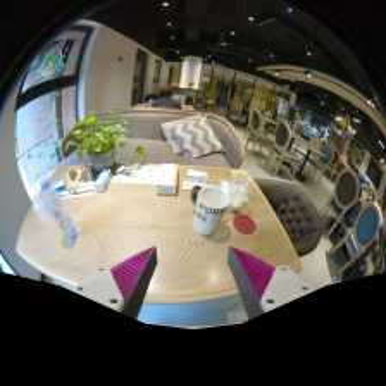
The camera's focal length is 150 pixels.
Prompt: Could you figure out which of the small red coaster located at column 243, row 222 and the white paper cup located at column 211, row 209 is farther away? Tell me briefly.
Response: the small red coaster

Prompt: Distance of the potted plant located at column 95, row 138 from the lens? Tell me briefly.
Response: Approximately 50 centimeters.

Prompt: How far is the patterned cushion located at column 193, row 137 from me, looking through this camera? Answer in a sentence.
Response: I'd say 131 centimeters.

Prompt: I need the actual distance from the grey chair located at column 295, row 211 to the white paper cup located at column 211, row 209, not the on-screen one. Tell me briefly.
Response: 80 centimeters

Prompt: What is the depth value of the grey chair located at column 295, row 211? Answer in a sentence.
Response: The camera is 84 centimeters from the grey chair located at column 295, row 211.

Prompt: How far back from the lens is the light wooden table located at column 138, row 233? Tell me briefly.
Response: Approximately 43 centimeters.

